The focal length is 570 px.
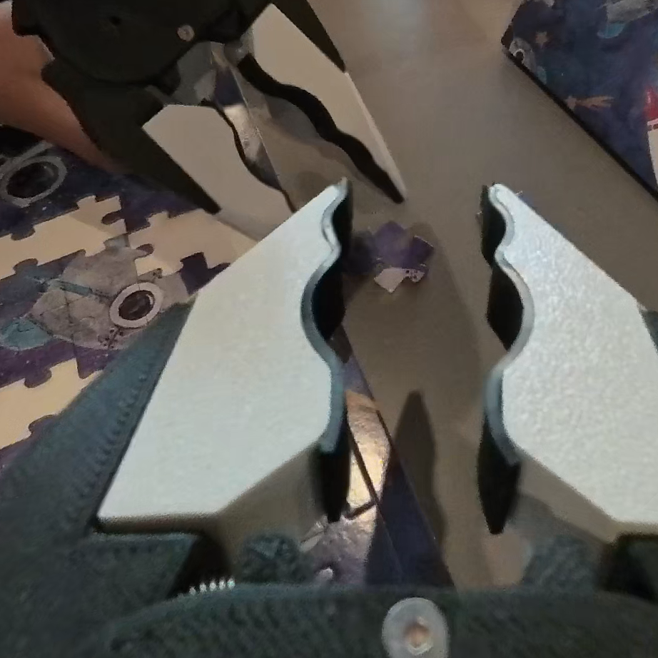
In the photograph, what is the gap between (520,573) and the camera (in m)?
0.202

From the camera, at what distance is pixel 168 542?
0.069 meters

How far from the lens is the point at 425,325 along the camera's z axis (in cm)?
24.4

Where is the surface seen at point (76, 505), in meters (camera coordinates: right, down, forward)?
(-0.027, 0.018, 0.073)

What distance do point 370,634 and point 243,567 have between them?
0.016 meters

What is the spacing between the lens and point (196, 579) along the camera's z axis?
6.8cm

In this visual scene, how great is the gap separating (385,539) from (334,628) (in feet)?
0.546

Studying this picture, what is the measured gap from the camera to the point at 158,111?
0.211 metres

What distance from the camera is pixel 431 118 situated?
0.292 metres

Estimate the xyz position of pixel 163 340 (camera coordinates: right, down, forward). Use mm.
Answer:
(-24, 1, 92)

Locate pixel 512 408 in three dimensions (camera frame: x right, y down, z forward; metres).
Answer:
(0.025, 0.010, 0.076)

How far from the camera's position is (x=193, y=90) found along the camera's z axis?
327 mm

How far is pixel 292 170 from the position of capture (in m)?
0.292

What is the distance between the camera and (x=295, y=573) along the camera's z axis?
0.208ft
